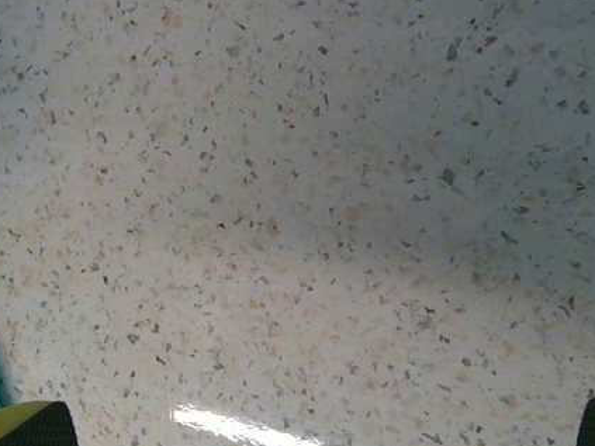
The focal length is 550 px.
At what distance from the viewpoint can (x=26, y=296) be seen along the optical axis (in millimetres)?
195

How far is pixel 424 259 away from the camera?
14.2 centimetres

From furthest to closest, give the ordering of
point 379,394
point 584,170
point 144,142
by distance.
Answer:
1. point 144,142
2. point 379,394
3. point 584,170

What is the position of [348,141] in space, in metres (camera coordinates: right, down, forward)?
(0.014, -0.022, 0.148)

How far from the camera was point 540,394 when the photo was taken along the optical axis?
0.433ft

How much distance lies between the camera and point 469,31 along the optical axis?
0.14 metres

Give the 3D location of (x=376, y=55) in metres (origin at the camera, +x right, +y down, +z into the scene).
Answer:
(0.021, -0.044, 0.145)

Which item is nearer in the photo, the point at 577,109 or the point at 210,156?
the point at 577,109

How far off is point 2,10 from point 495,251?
18.2 centimetres

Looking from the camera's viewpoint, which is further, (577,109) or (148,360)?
(148,360)

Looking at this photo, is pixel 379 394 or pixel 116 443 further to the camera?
pixel 116 443

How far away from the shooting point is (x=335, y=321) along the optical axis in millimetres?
152

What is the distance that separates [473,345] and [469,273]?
0.02 metres

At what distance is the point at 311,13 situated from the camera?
0.495 feet

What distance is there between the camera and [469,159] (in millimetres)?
137

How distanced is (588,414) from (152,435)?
0.14 m

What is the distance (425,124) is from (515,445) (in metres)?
0.08

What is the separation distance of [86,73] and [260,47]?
0.206 ft

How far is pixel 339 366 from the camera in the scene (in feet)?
0.50

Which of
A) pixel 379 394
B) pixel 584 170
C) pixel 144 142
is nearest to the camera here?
pixel 584 170

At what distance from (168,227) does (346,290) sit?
6.0 cm

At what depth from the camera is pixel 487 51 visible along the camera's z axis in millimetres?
134

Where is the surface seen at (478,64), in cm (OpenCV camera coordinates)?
(4.5, -3.9, 13.5)
